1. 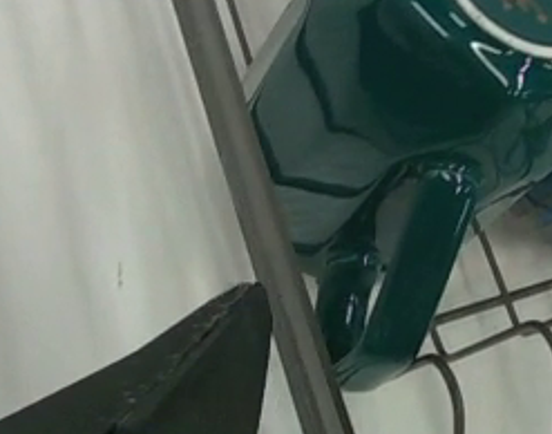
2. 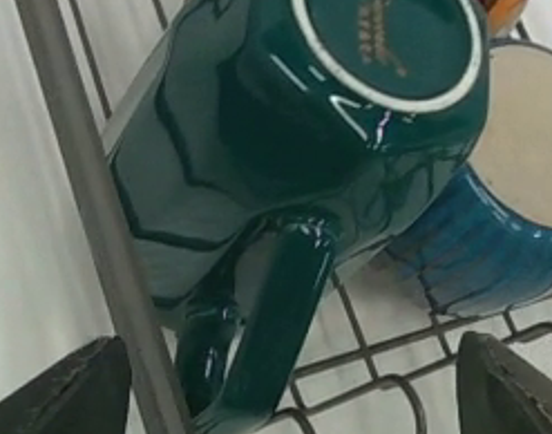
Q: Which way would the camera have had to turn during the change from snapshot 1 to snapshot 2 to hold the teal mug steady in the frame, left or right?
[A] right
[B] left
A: [B]
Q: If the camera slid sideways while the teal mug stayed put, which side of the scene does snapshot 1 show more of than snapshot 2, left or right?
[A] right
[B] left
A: [B]
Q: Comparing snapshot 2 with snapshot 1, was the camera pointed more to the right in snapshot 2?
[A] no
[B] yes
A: [B]
